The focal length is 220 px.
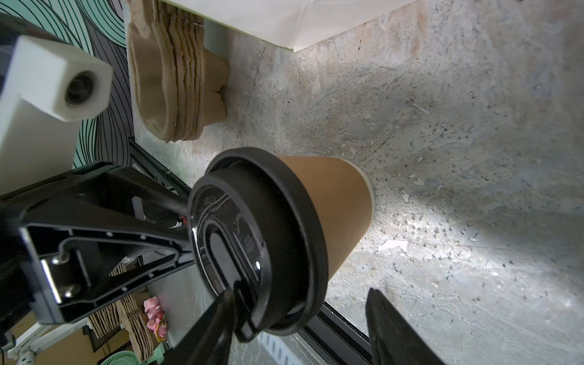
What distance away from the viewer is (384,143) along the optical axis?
0.483ft

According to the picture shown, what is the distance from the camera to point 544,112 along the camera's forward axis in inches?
3.77

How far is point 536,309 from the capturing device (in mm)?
110

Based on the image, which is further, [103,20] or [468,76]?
[103,20]

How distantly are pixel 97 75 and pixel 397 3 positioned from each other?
0.183 meters

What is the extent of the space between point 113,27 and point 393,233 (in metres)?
0.681

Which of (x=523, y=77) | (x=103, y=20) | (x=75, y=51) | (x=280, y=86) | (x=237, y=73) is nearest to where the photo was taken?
(x=523, y=77)

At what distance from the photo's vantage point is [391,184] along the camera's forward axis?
0.149m

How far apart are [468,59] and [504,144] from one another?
0.046 metres

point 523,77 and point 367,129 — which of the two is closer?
point 523,77

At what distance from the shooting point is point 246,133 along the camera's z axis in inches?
9.74

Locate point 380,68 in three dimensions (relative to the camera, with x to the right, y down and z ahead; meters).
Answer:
(0.058, -0.071, 0.141)

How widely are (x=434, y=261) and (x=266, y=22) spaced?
175 millimetres

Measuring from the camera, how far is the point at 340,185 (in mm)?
125

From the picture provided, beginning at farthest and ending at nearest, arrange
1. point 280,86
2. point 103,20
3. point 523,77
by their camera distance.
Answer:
point 103,20
point 280,86
point 523,77

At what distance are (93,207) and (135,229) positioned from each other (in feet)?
0.084

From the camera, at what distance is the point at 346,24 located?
13.9 centimetres

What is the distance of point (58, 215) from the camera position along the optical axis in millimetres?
117

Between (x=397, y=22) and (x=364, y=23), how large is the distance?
22mm

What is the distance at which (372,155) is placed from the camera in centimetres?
15.4

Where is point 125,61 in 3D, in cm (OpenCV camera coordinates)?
(-39.3, -26.8, 52.4)

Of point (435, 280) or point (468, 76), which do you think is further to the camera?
point (435, 280)

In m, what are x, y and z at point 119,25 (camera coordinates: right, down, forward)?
(-0.388, -0.331, 0.498)
